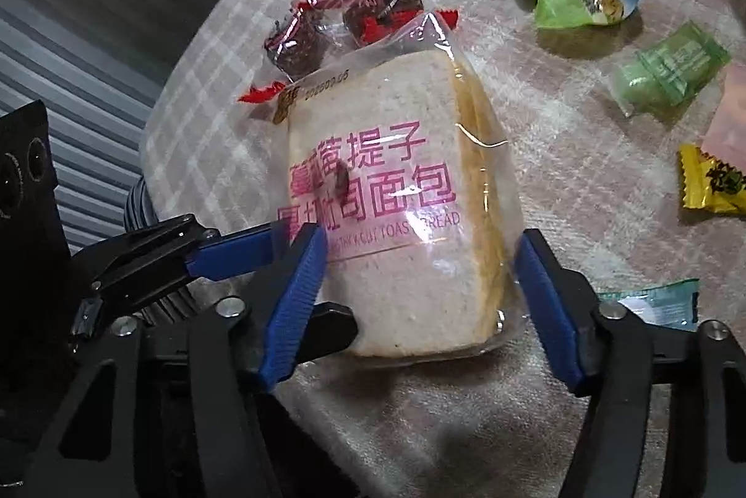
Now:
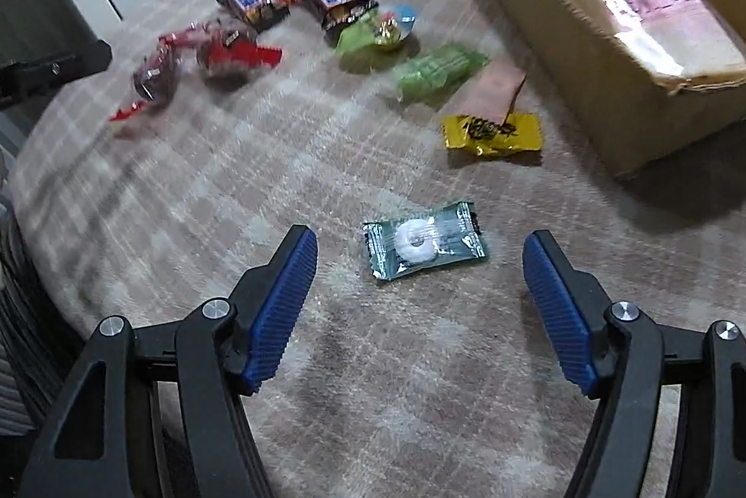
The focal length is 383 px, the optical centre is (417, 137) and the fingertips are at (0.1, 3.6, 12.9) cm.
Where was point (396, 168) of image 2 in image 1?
[616, 216]
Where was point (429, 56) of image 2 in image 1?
[663, 47]
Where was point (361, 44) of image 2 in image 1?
[573, 21]
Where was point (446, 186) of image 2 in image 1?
[673, 250]
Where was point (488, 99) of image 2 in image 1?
[737, 132]
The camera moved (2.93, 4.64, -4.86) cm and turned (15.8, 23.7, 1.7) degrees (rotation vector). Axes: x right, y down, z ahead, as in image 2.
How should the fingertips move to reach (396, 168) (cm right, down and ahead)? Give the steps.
Same point in image 1: (616, 216)
Lens distortion: large, but it has little effect on this depth
With the camera's turn undone = (616, 216) rotated by (-15.8, -23.7, -1.7) degrees = (454, 316)
Shift in y = 316 - 168 = 148 px
Pixels from centre = 316 - 137 = 179 px
Depth = (focal length * move down - pixels from centre * move ahead) / shift = (383 * 4.64 - 179 * (-4.86)) / 148 = (1777.12 - (-869.94)) / 148 = 2647.06 / 148 = 17.9 cm
Right of the camera = (x - centre x) * depth / focal length = (396 - 417) * 17.9 / 383 = -1.0 cm
Down from the camera = (y - centre y) * depth / focal length = (168 - 137) * 17.9 / 383 = 1.4 cm
Offset = (right, down, depth) - fingertips = (-1.0, 1.4, 17.9) - (0.1, 3.6, 12.9) = (-1.1, -2.2, 5.0) cm
Between the fingers? no
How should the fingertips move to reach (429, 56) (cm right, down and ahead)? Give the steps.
Same point in image 1: (663, 47)
Lens distortion: too large to triangulate
Depth by eye ≈ 20.3 cm
Right of the camera = (x - centre x) * depth / focal length = (429 - 417) * 20.3 / 383 = 0.6 cm
Down from the camera = (y - centre y) * depth / focal length = (56 - 137) * 20.3 / 383 = -4.3 cm
Offset = (right, down, depth) - fingertips = (0.6, -4.3, 20.3) - (0.1, 3.6, 12.9) = (0.5, -7.9, 7.4) cm
Between the fingers? no
